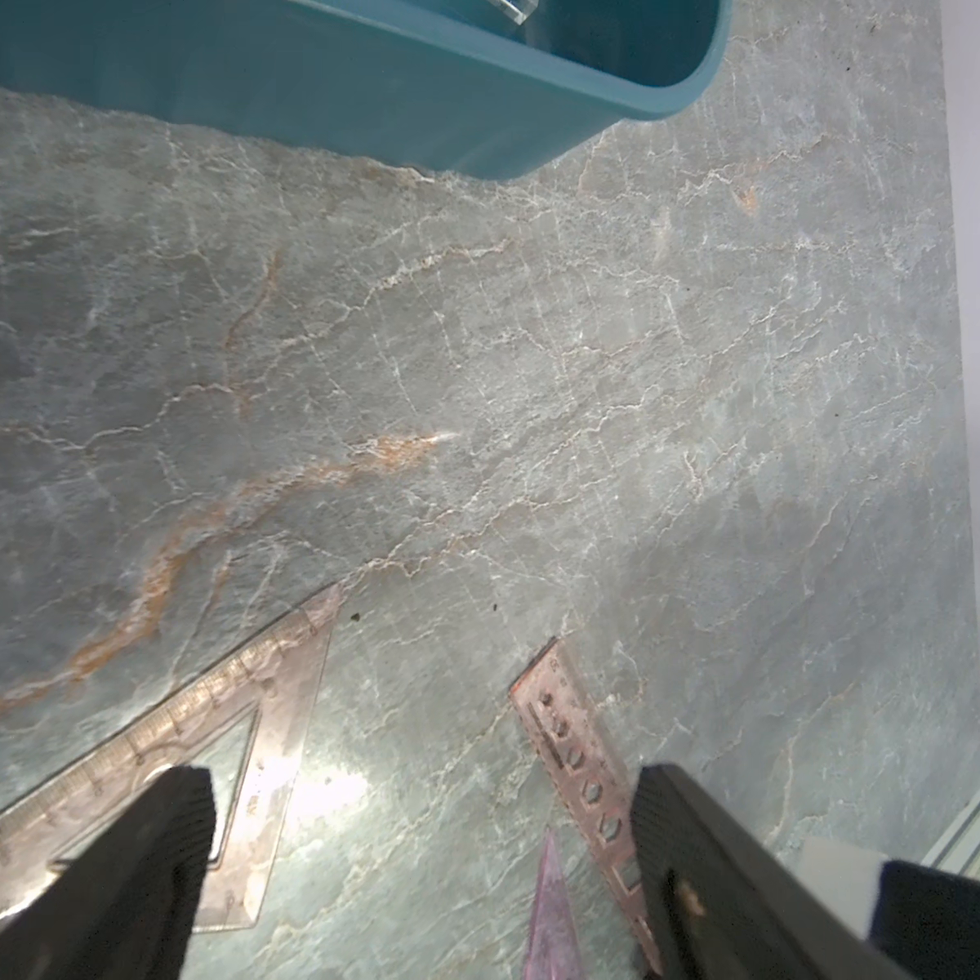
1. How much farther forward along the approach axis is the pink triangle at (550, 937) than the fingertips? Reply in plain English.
Roughly 4.6 cm.
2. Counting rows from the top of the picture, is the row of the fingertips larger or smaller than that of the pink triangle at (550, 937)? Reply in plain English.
The row number is smaller for the fingertips.
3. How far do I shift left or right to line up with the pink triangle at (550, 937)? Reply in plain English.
Looks like 5.1 cm right.
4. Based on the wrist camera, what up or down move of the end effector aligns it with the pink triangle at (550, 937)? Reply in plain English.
That's 14.0 cm down, gripper frame.
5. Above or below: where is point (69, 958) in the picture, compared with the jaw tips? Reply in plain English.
In the picture, point (69, 958) is below the jaw tips.
